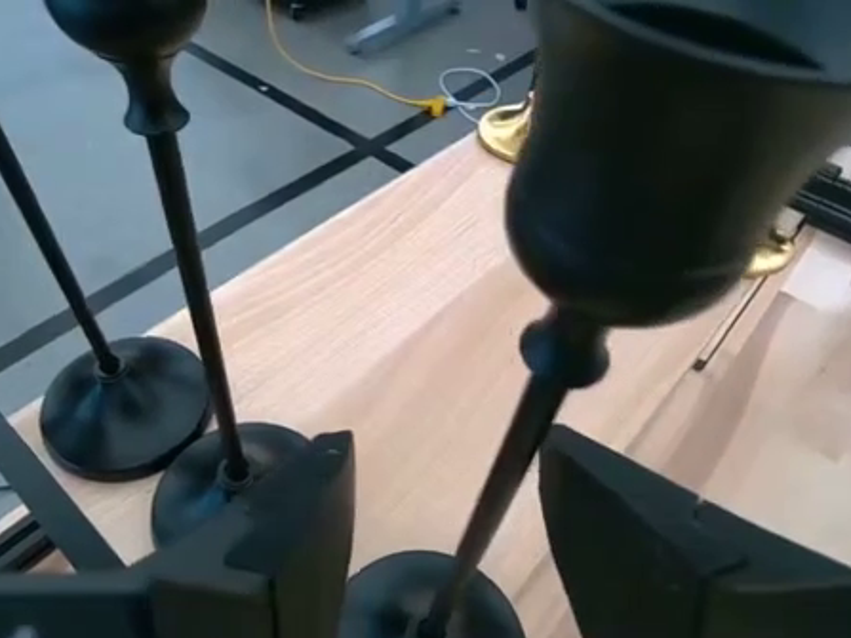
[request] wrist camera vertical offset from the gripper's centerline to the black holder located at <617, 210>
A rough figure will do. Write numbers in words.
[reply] up by five centimetres
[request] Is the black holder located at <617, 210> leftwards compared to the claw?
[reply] no
